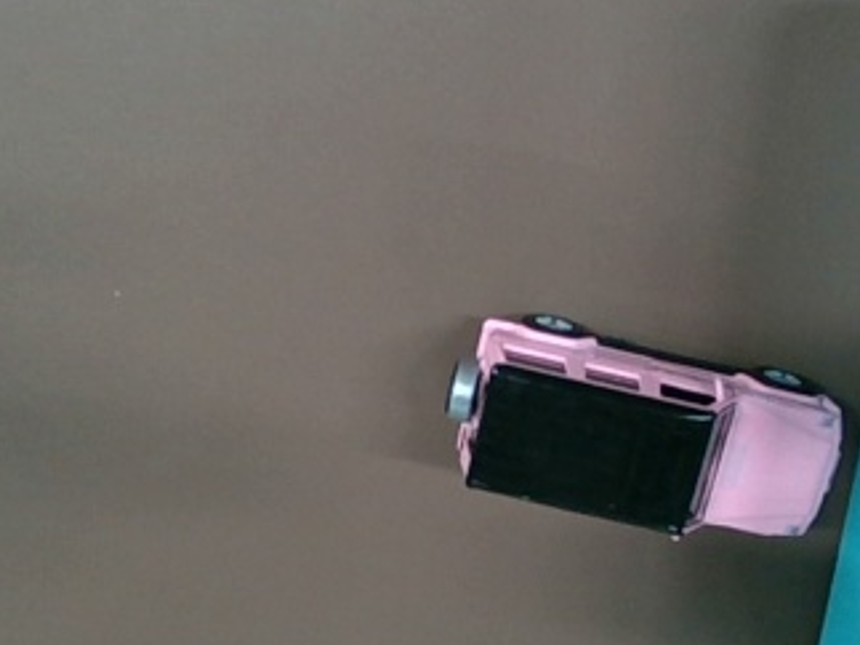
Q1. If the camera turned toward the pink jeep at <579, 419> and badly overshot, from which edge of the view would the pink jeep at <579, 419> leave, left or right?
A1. left

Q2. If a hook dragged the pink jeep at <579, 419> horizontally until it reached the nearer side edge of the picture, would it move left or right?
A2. right

